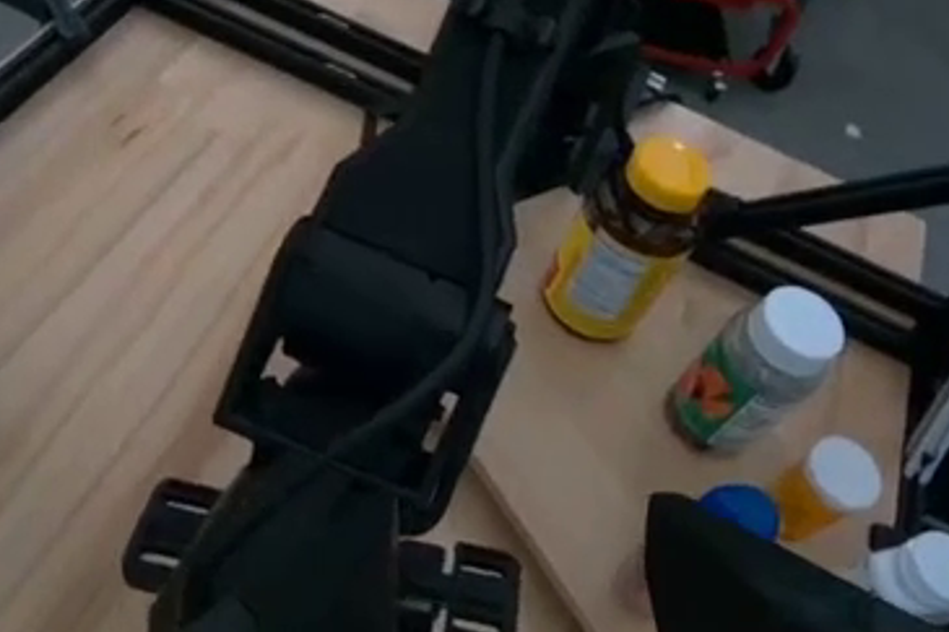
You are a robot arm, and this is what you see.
Is the small white bottle at (924,573) found on the right side of the jaws from the camera's view? Yes.
how far left or right do the fingers have to go to be in line with the white cap at (796,334)
[inches] 7.0 inches right.
How far does the hand need to go straight ahead to be even with the small white bottle at (924,573)? [inches] 11.2 inches.
How far should I advance the hand so its fingertips are level with the white cap at (796,334)? [inches] 13.7 inches.
